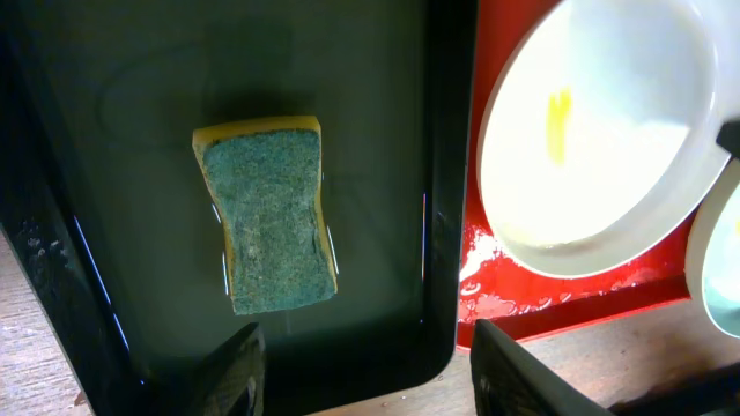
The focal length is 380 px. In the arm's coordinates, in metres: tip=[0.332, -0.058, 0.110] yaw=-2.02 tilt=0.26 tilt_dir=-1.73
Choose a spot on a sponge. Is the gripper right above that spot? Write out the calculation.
Sponge: at (258, 155)
Going straight down, the gripper lands at: (320, 207)
Gap right in the picture: about -0.026 m
Gap up in the picture: about 0.029 m
Picture right, in the arm's axes = (cos(yaw), sin(yaw)) = (cos(-2.02), sin(-2.02)) = (-0.434, -0.901)
Picture up, in the arm's axes = (-sin(yaw), cos(yaw)) = (0.901, -0.434)
Move = gap right * picture right + gap up * picture up = -0.026 * (-0.434, -0.901) + 0.029 * (0.901, -0.434) = (0.037, 0.011) m
Goal = tip + move = (0.332, -0.058) + (0.037, 0.011) = (0.369, -0.047) m
Distance to move = sqrt(0.037^2 + 0.011^2) = 0.039 m
Lined up (within 0.02 m)? 0.039 >= 0.02, so no
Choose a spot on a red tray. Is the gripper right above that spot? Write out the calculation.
Red tray: at (538, 305)
Going straight down, the gripper lands at: (320, 207)
Gap right in the picture: about 0.166 m
Gap up in the picture: about -0.107 m
Picture right, in the arm's axes = (cos(yaw), sin(yaw)) = (cos(-2.02), sin(-2.02)) = (-0.434, -0.901)
Picture up, in the arm's axes = (-sin(yaw), cos(yaw)) = (0.901, -0.434)
Move = gap right * picture right + gap up * picture up = 0.166 * (-0.434, -0.901) + (-0.107) * (0.901, -0.434) = (-0.168, -0.103) m
Goal = tip + move = (0.332, -0.058) + (-0.168, -0.103) = (0.164, -0.161) m
Distance to move = sqrt((-0.168)^2 + (-0.103)^2) = 0.197 m
Lined up (within 0.02 m)? 0.197 >= 0.02, so no
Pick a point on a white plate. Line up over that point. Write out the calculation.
White plate: at (602, 161)
Going straight down, the gripper lands at: (320, 207)
Gap right in the picture: about 0.189 m
Gap up in the picture: about 0.007 m
Picture right, in the arm's axes = (cos(yaw), sin(yaw)) = (cos(-2.02), sin(-2.02)) = (-0.434, -0.901)
Picture up, in the arm's axes = (-sin(yaw), cos(yaw)) = (0.901, -0.434)
Move = gap right * picture right + gap up * picture up = 0.189 * (-0.434, -0.901) + 0.007 * (0.901, -0.434) = (-0.076, -0.173) m
Goal = tip + move = (0.332, -0.058) + (-0.076, -0.173) = (0.256, -0.231) m
Distance to move = sqrt((-0.076)^2 + (-0.173)^2) = 0.189 m
Lined up before the move (within 0.02 m)? 0.189 >= 0.02, so no
